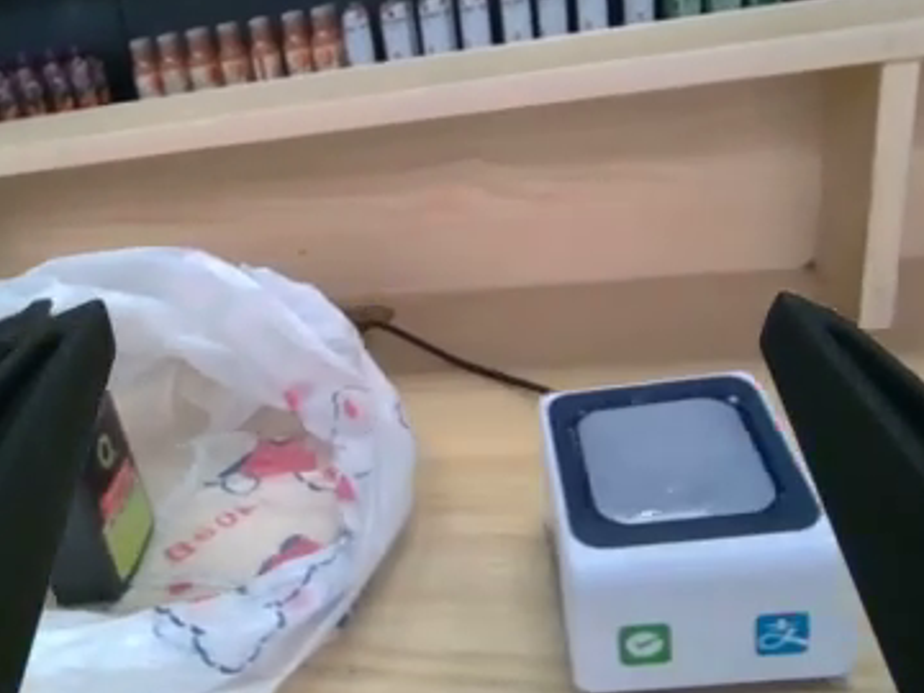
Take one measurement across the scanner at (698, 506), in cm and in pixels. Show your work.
Physical span ≈ 12.1 cm
Edges: (685, 380), (718, 683)
Apparent span = sqrt((718 - 685)^2 + (683 - 380)^2) = 305 px
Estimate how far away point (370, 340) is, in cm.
61.3
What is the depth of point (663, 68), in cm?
46.0
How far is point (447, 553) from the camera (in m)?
0.394
